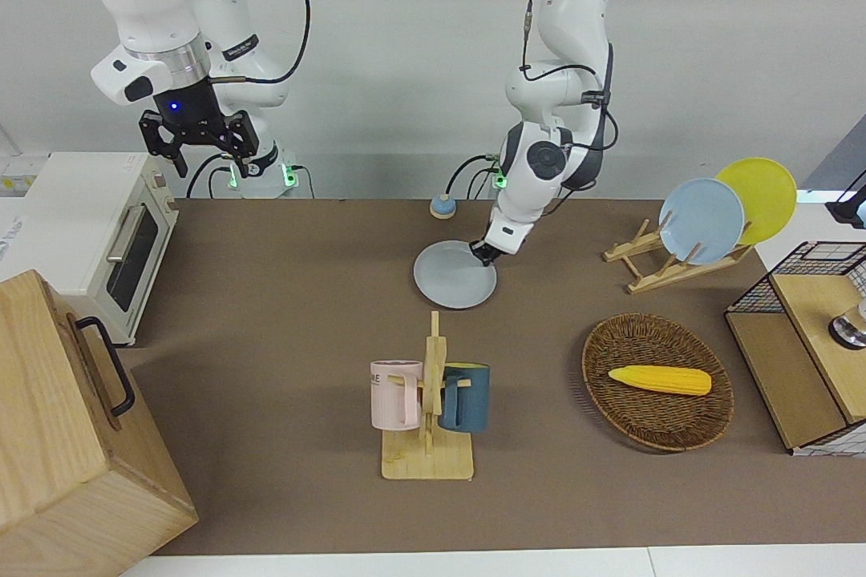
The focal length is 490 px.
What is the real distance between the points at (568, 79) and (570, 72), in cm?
1.6
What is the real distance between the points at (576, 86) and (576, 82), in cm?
0.7
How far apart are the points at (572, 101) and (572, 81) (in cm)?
5.2
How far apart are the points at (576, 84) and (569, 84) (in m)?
0.017
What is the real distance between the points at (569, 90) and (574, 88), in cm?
1.2
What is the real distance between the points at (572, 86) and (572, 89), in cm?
0.6
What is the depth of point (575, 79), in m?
1.144
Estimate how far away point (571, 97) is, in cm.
117.3
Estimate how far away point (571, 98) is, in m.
1.173
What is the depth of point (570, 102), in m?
1.189
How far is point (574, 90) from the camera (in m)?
1.158
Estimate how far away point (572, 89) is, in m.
1.156
